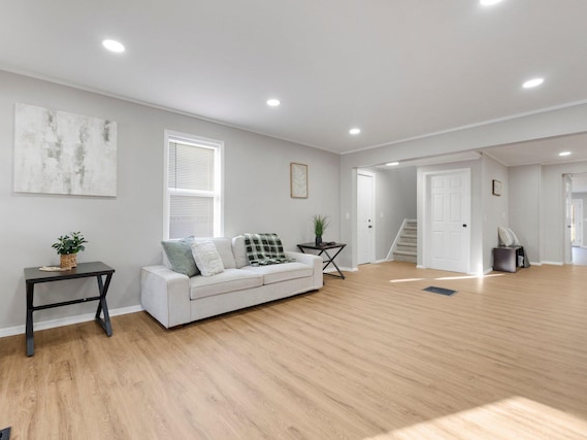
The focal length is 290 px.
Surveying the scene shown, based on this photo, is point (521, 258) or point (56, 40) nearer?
point (56, 40)

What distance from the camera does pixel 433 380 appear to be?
2.04 m

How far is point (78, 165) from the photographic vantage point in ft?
9.49

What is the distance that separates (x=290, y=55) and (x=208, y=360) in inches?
101

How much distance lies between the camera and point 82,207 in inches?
115

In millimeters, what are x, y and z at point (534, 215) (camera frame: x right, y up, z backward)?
(5544, 92, -6874)

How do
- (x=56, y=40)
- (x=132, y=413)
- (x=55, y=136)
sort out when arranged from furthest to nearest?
(x=55, y=136)
(x=56, y=40)
(x=132, y=413)

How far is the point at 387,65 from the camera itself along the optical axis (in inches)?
102

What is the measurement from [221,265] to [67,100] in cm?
234

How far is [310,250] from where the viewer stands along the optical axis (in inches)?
210

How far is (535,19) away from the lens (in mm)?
1988

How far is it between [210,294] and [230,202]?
59.7 inches

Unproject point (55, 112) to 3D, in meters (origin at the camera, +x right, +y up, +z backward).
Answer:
(-2.38, 1.07, -2.77)

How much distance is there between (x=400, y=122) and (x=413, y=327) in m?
2.67

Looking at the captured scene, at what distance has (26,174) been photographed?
2613 mm

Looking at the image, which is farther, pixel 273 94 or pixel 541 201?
pixel 541 201

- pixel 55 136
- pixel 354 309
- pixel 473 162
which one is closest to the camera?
pixel 55 136

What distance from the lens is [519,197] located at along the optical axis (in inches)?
279

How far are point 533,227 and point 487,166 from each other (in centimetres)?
245

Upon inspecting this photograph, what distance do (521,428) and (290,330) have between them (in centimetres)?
180

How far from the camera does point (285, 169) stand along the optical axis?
4.91 meters

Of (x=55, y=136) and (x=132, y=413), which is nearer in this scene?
(x=132, y=413)

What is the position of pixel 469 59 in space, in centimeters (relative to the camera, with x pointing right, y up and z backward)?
(148, 135, -248)
